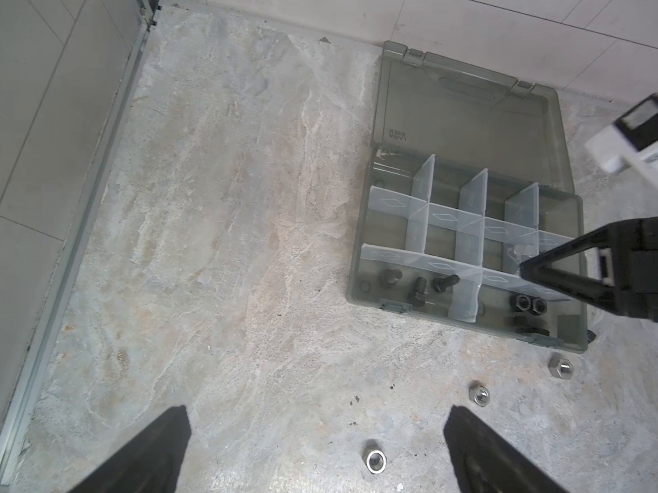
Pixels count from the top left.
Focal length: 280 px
If the image were rotated 180 degrees, which side would the small silver nut located at (559,365) be on, right or left? Return JSON.
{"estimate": "left"}
If the screw located at (442,283) were nudged slightly to the left from the camera's view, would the screw located at (442,283) and the small silver nut located at (559,365) end up further apart or closer together? Return JSON.
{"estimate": "further apart"}
With a gradient filter shading the upper part of the frame, which of the screw located at (442,283) or the small silver nut located at (559,365) receives heavier shading? Return JSON.
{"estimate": "the screw"}
